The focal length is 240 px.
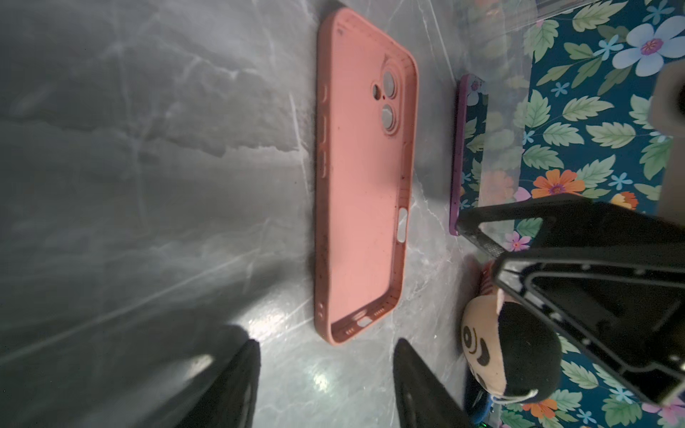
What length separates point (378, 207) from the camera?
0.147 meters

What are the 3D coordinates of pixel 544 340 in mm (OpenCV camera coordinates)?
(221, 118, 244)

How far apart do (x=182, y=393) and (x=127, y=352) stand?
2.5cm

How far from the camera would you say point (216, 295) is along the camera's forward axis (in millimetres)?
88

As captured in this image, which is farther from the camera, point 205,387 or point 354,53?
point 354,53

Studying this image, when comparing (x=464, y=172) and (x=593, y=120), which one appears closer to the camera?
(x=464, y=172)

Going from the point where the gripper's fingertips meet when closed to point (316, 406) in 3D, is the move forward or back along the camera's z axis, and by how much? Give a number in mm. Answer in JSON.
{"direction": "forward", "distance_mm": 38}

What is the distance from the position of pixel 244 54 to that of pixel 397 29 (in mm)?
111

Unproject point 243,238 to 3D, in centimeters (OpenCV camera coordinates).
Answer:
(-3.3, 0.8, 9.2)

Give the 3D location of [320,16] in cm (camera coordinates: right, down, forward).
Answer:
(-0.4, -8.4, 10.7)

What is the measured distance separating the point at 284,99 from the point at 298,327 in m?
0.097

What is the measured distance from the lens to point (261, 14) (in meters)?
0.089

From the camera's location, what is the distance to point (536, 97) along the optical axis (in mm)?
555

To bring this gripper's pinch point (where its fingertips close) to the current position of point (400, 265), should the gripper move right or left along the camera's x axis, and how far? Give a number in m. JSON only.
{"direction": "right", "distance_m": 0.051}

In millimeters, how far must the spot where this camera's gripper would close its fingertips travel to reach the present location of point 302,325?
28

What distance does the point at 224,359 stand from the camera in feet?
0.303

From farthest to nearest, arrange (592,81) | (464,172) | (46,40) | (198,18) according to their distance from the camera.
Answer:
(592,81)
(464,172)
(198,18)
(46,40)

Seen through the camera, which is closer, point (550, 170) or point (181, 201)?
point (181, 201)

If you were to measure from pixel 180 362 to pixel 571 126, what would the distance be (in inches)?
30.17

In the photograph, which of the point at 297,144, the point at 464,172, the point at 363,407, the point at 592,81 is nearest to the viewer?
the point at 297,144

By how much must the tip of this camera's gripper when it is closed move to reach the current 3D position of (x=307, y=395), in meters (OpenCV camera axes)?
(-0.011, 0.037, 0.032)

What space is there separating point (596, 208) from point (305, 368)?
0.194m

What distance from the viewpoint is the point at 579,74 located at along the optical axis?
0.505m

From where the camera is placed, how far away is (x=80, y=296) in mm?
63

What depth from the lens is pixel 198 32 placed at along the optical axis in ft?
0.247

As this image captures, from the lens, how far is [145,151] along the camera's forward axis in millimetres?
69

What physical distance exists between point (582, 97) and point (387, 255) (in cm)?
66.0
